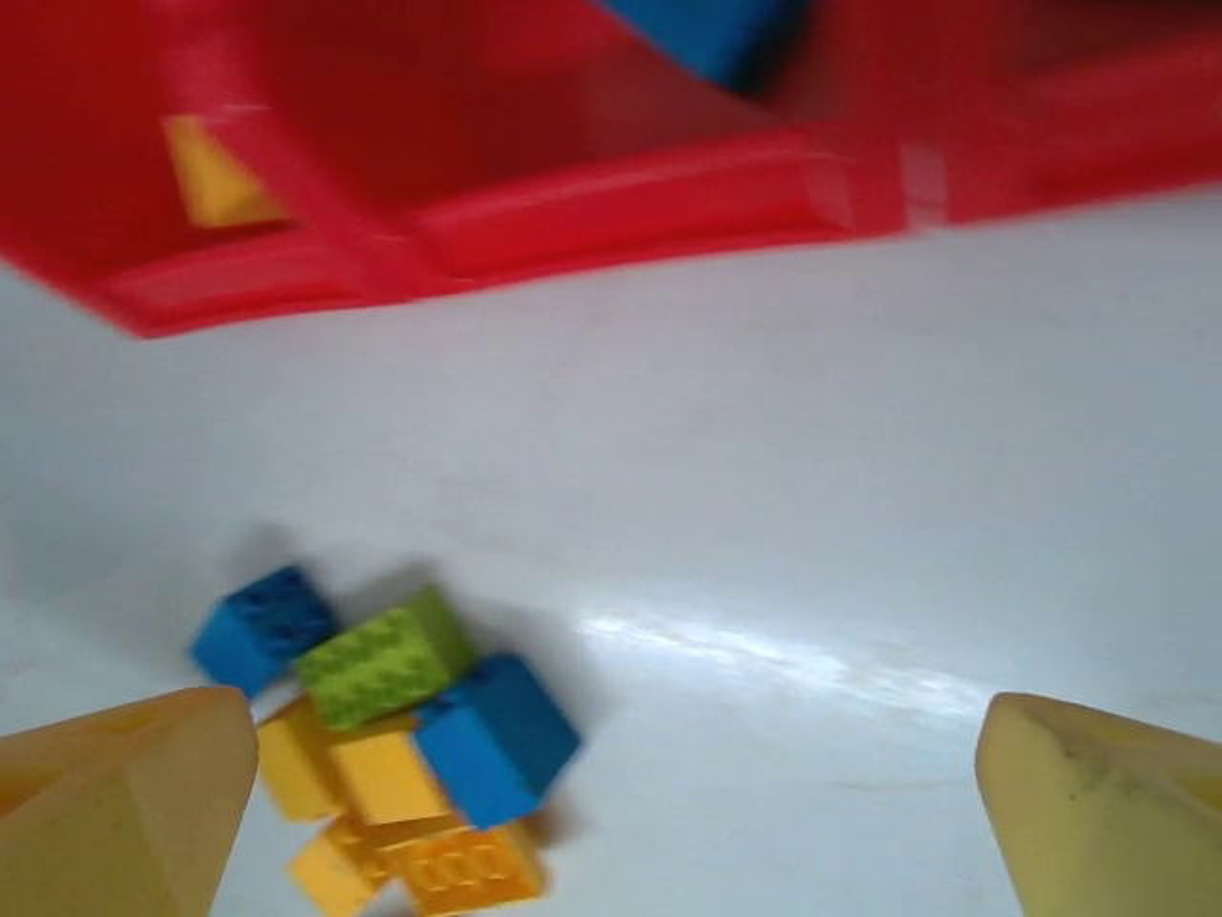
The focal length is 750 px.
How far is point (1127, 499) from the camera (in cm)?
16.2
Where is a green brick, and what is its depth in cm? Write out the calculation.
Pixel: (396, 660)
Opposite edges: (366, 623), (409, 706)
Apparent span = sqrt((409 - 366)**2 + (706 - 623)**2) = 93 px
Actual span ~ 3.1 cm
Depth = focal length * actual span / apparent span = 750 * 3.1 / 93 = 25.0 cm
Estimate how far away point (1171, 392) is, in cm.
15.4
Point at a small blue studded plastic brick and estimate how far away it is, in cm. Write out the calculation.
Pixel: (493, 736)
Opposite edges: (455, 686), (542, 802)
Apparent span = sqrt((542 - 455)**2 + (802 - 686)**2) = 145 px
Actual span ~ 4.3 cm
Depth = focal length * actual span / apparent span = 750 * 4.3 / 145 = 22.2 cm
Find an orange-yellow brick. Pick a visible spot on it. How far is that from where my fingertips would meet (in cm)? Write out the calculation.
Where the fingertips would meet: pixel (618, 727), depth ~ 9.4 cm
Orange-yellow brick: pixel (298, 772), depth ~ 27.0 cm
Ahead = object depth - fingertip depth = 27.0 - 9.4 = 17.6 cm
Right of the fingertips ~ -11.3 cm
Down from the fingertips ~ 8.0 cm
Straight-line distance = sqrt(ahead**2 + right**2 + down**2) = sqrt(17.6**2 + (-11.3)**2 + 8.0**2) = 22.4 cm
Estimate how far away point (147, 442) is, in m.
0.31
